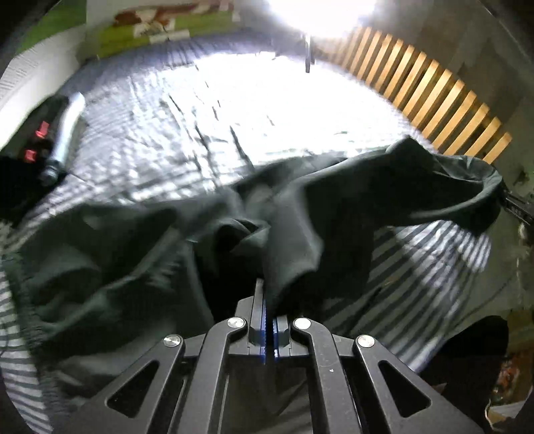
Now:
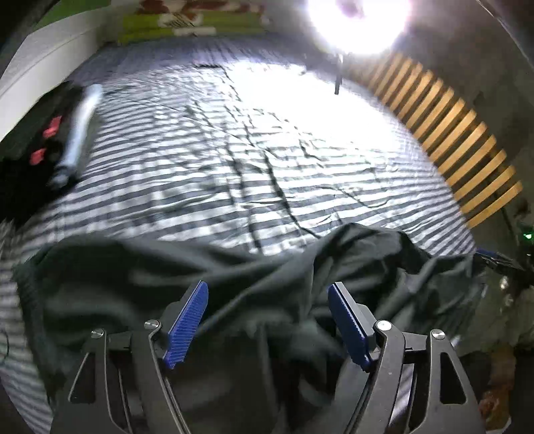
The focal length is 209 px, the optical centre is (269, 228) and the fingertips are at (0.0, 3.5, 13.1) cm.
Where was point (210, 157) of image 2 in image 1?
[181, 138]
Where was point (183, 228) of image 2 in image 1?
[156, 198]
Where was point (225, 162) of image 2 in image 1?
[194, 140]
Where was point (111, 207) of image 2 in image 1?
[95, 191]
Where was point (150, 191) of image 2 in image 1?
[128, 173]
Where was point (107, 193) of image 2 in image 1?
[91, 181]
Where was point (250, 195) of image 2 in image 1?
[216, 163]
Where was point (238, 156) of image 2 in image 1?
[206, 134]
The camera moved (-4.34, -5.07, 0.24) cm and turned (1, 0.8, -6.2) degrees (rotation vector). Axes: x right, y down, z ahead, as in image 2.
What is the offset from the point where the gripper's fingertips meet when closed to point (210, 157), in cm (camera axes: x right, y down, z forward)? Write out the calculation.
Same point in image 1: (181, 138)
Lens distortion: too large to triangulate
Depth by eye ≈ 29.3 cm
Right of the camera ≈ -8.9 cm
Down from the camera ≈ -10.7 cm
From the fingertips = (right, down, depth) - fingertips = (-8.9, -10.7, 29.3) - (0.0, 3.5, 13.1) = (-8.9, -14.2, 16.2) cm
Between the fingers? no
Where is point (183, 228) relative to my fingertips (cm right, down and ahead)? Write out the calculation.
Same point in image 1: (156, 198)
Lens distortion: too large to triangulate
Depth by eye ≈ 23.6 cm
Right of the camera ≈ -10.4 cm
Down from the camera ≈ 0.0 cm
From the fingertips = (right, down, depth) - fingertips = (-10.4, 0.0, 23.6) - (0.0, 3.5, 13.1) = (-10.4, -3.5, 10.5) cm
Between the fingers? no
